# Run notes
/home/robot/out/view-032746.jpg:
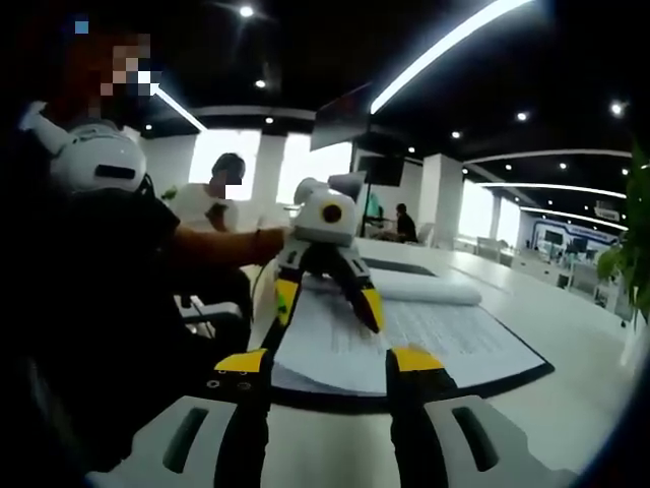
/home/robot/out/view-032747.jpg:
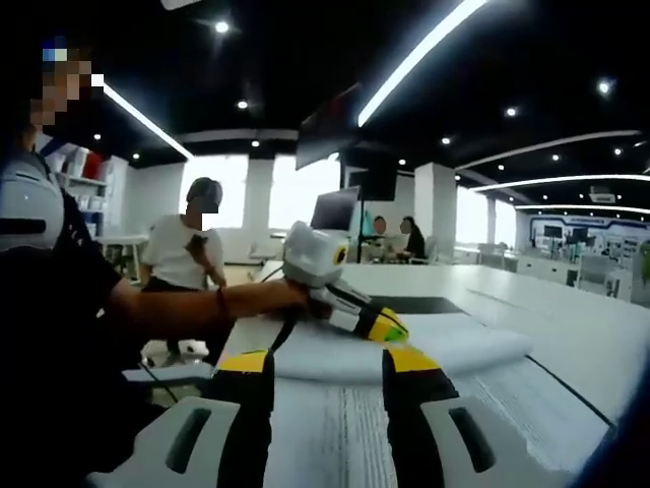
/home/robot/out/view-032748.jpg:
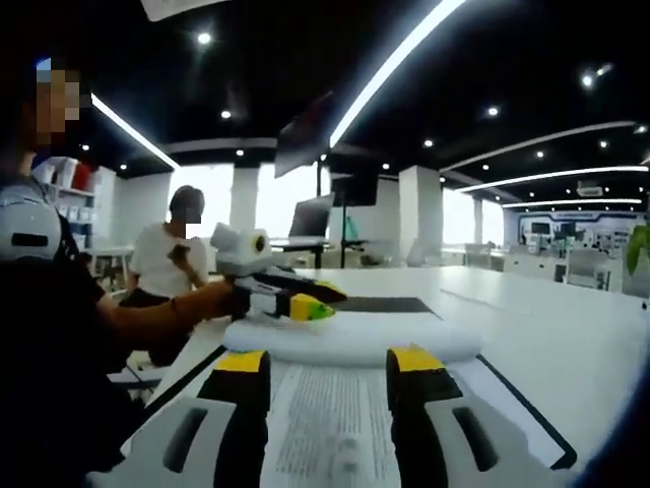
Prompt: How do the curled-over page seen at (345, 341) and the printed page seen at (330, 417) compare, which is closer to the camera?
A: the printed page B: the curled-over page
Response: A

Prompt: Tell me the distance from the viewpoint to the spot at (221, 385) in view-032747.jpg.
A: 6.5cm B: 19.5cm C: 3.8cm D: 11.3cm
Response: A

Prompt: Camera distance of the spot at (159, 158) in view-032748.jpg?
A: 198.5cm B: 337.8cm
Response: B

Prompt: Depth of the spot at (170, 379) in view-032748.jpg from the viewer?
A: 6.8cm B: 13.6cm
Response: B

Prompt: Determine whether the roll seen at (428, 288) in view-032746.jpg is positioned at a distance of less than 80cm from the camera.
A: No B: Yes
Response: B

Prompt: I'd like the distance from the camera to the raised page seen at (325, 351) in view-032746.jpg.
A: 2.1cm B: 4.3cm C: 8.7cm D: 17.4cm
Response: D

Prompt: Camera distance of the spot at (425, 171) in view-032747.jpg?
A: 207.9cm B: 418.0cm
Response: B

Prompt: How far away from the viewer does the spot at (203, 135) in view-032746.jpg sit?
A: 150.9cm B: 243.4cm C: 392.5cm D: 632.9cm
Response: C

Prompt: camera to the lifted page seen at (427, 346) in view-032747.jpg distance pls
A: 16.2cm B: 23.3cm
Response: B

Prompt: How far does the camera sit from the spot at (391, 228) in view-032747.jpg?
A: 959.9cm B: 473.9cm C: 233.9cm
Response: B

